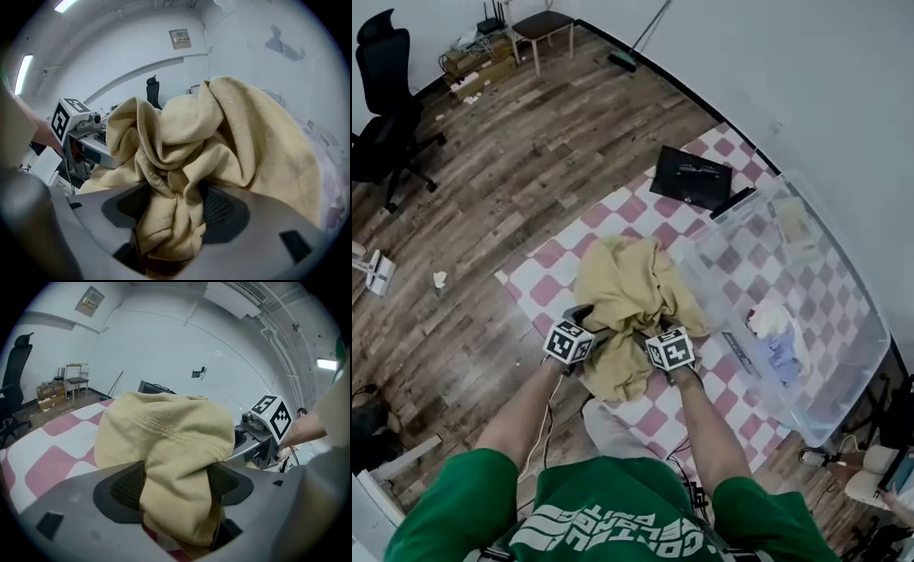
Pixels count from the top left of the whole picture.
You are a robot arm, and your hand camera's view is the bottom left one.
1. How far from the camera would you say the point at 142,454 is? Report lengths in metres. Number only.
0.09
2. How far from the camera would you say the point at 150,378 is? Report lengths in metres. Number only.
1.46
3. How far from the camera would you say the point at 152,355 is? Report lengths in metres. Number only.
1.28
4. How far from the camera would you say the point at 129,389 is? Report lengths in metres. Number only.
1.55
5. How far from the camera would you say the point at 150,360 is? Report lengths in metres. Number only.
1.31
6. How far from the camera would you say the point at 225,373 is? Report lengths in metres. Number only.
1.39
